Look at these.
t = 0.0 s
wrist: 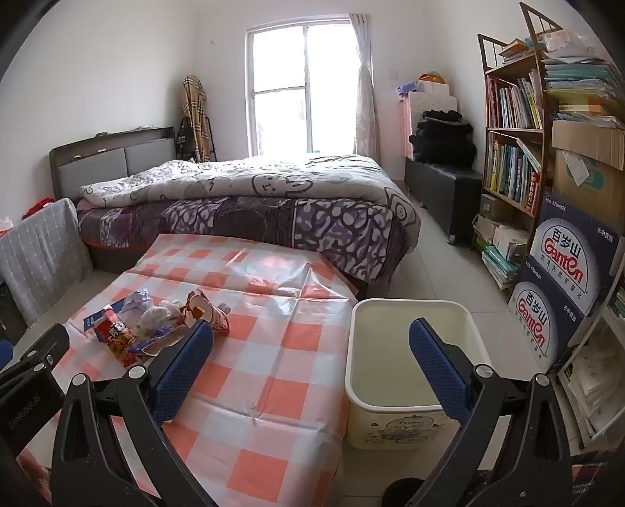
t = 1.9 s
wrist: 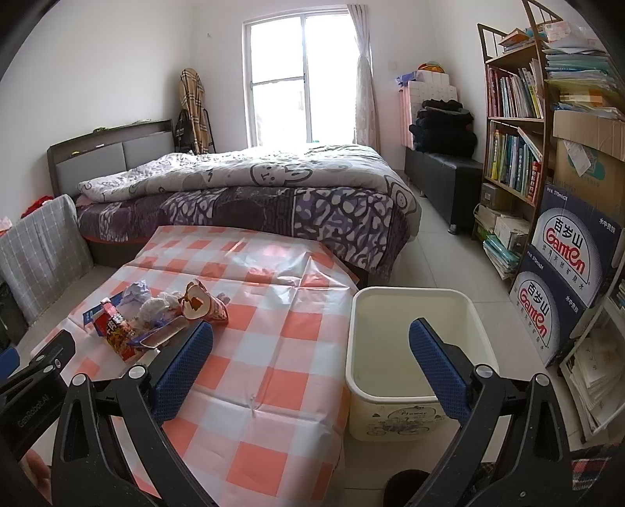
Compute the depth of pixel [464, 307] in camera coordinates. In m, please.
0.38 m
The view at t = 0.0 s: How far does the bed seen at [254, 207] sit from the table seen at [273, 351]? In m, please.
0.49 m
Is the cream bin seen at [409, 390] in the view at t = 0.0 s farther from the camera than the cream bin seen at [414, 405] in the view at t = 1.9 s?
Yep
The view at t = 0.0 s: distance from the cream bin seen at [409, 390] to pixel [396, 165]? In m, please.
2.46 m
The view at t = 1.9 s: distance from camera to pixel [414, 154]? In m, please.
1.85 m
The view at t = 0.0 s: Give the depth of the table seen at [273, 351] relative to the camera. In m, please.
0.34 m
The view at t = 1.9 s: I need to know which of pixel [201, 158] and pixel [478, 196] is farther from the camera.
Pixel [201, 158]
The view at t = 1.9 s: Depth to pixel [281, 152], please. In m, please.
1.49 m
